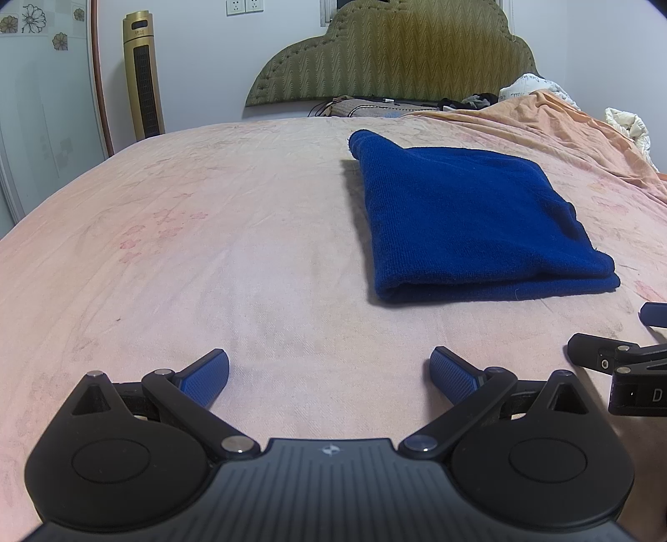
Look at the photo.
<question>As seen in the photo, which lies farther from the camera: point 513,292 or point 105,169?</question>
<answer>I'd go with point 105,169.</answer>
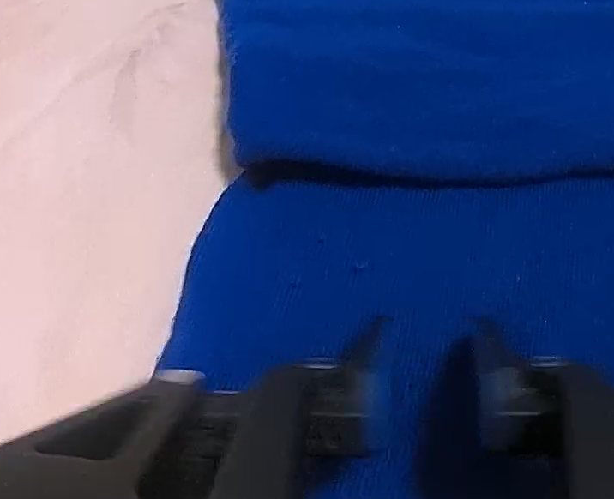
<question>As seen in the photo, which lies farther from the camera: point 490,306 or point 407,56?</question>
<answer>I'd go with point 407,56.</answer>
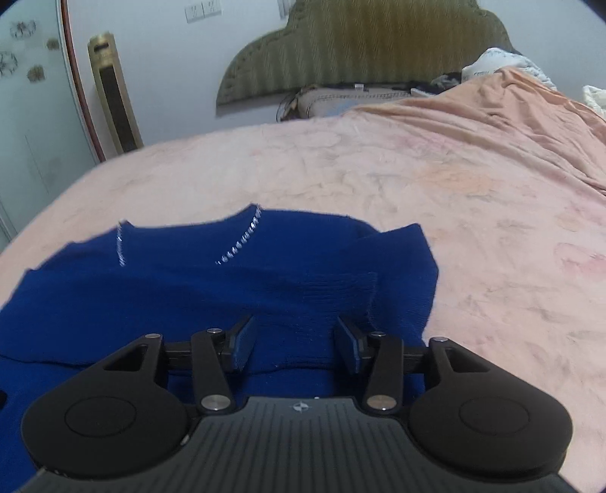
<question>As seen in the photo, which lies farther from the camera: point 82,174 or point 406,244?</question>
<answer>I'd go with point 82,174.</answer>
